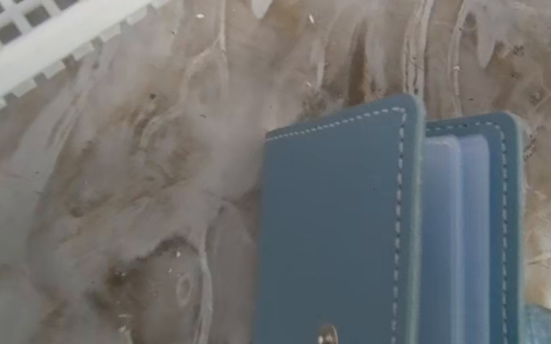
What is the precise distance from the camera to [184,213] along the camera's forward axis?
0.15m

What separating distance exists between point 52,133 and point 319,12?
9.8 cm

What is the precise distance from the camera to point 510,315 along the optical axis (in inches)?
3.83

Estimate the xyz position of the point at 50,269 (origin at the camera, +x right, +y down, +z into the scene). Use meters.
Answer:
(-0.067, 0.027, 0.139)

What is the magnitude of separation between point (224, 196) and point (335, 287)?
0.06 m

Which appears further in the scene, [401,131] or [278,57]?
[278,57]

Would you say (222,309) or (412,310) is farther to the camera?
(222,309)

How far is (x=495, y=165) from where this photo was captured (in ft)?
0.34

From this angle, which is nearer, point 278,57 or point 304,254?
point 304,254

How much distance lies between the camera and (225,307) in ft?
0.49

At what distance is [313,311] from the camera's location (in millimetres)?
117

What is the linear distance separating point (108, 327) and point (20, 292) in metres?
0.03

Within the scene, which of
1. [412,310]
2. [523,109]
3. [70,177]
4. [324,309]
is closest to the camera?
[412,310]

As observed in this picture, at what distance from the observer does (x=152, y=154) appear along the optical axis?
0.486 feet

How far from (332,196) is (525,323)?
0.05 meters

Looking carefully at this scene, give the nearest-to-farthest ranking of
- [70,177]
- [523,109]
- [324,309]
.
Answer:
1. [324,309]
2. [70,177]
3. [523,109]

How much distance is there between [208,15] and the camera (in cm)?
15.6

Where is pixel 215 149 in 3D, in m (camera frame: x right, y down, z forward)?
(-0.020, -0.007, 0.153)

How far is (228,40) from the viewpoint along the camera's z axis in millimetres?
157

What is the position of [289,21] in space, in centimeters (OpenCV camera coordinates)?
(0.5, -5.0, 16.3)

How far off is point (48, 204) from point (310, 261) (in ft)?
0.27

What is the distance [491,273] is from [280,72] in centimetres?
9.3

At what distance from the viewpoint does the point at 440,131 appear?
4.50 inches
